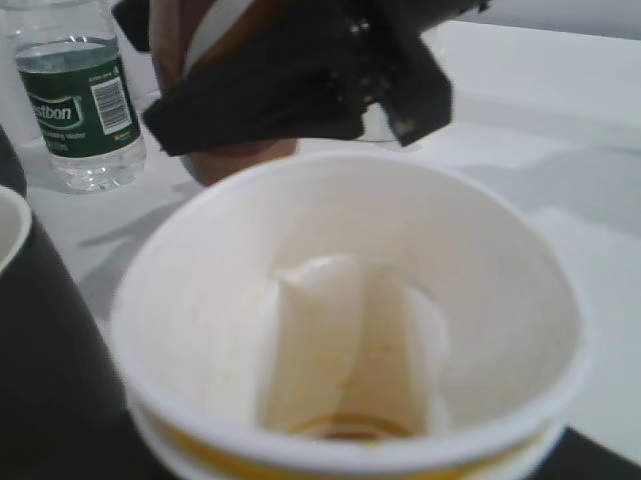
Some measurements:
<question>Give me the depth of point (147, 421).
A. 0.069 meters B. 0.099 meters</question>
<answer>A.</answer>
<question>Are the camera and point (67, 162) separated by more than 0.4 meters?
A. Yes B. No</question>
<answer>B.</answer>
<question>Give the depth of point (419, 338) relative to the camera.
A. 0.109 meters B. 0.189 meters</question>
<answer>A.</answer>
